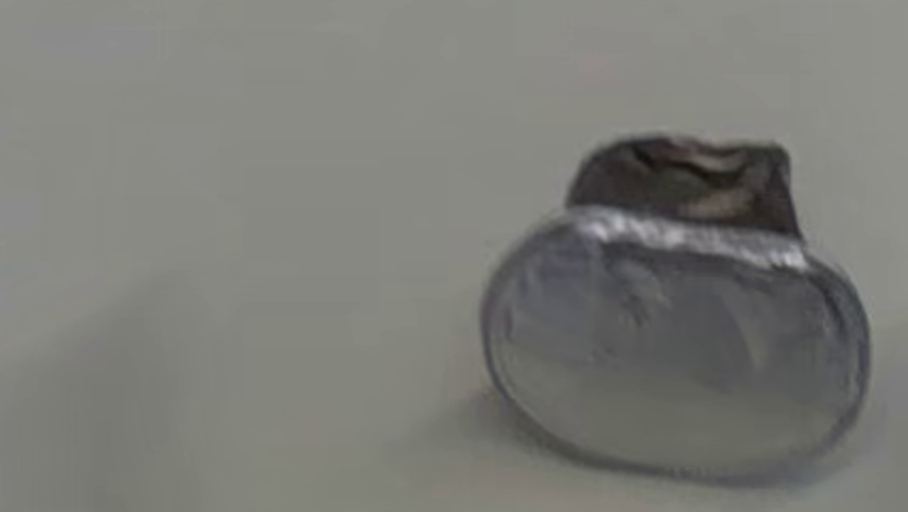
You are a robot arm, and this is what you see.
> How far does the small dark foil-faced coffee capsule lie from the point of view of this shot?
About 5.0 in.
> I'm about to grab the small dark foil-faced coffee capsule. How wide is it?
About 1.3 in.
